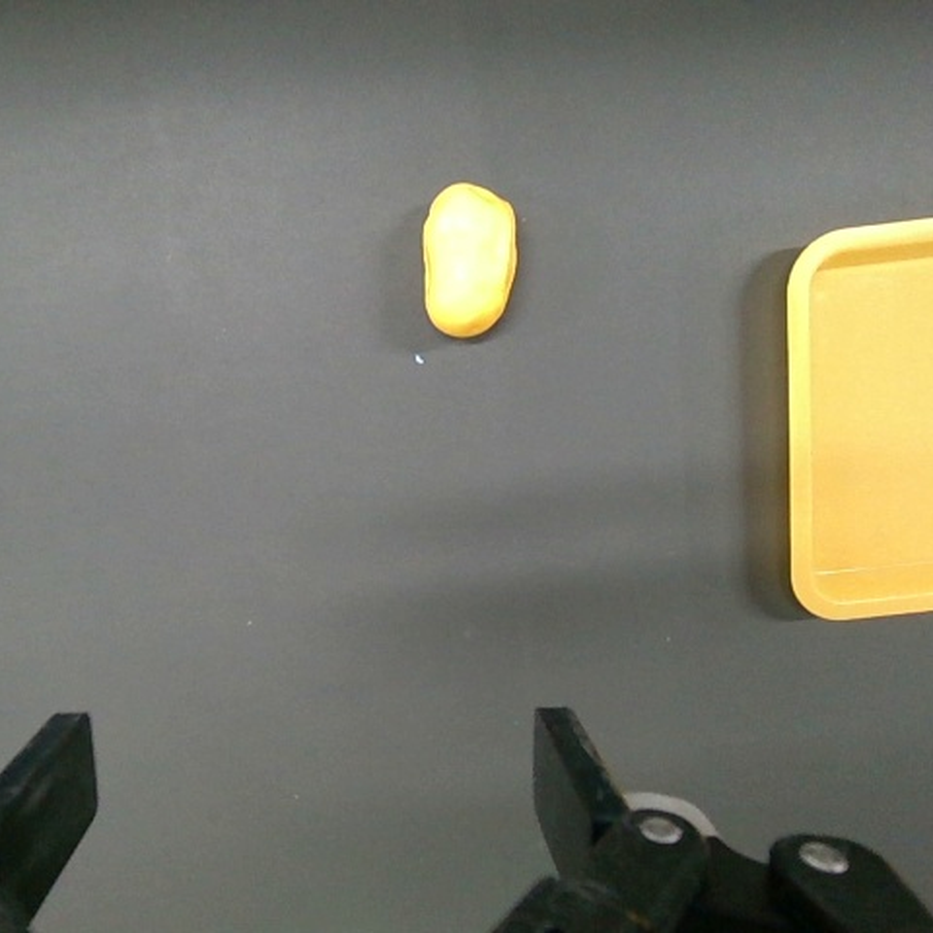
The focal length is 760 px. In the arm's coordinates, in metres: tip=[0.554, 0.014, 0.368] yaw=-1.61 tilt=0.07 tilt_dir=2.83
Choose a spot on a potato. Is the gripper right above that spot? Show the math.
Potato: at (473, 259)
Going straight down, the gripper lands at: (358, 484)
Error right in the image: about 0.074 m
Error up in the image: about 0.146 m
Image right, in the arm's axes = (cos(yaw), sin(yaw)) = (cos(-1.61), sin(-1.61)) = (-0.039, -0.999)
Image up, in the arm's axes = (-sin(yaw), cos(yaw)) = (0.999, -0.039)
Move = error right * image right + error up * image up = 0.074 * (-0.039, -0.999) + 0.146 * (0.999, -0.039) = (0.143, -0.080) m
Target = tip + move = (0.554, 0.014) + (0.143, -0.080) = (0.697, -0.066) m
Length of the move = sqrt(0.143^2 + (-0.080)^2) = 0.164 m
Lined up (within 0.02 m)? 0.164 >= 0.02, so no
